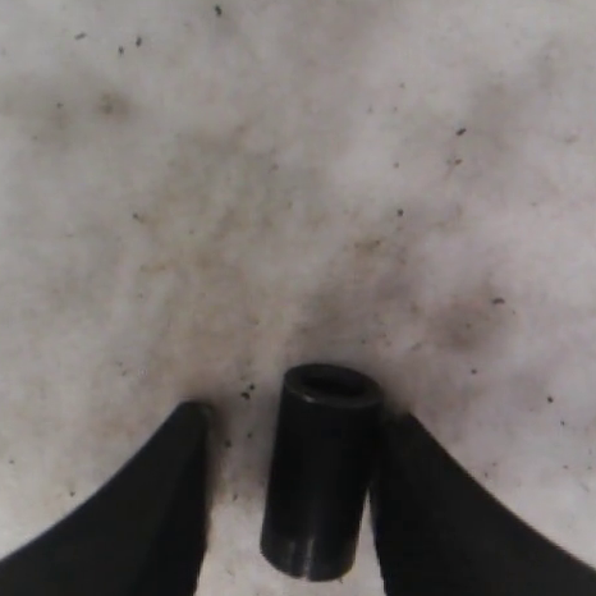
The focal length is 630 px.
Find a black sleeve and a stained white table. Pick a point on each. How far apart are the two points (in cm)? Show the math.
Black sleeve: at (321, 487), depth ≈ 10.7 cm
Stained white table: at (255, 180), depth ≈ 10.9 cm
Offset across the image ≈ 5.3 cm
Depth offset = 10.9 - 10.7 = 0.2 cm
Distance = √(offset across the image² + depth offset²) = √(5.3² + 0.2²) = 5.3 cm
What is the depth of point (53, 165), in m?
0.107
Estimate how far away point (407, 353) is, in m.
0.118
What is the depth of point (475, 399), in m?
0.120
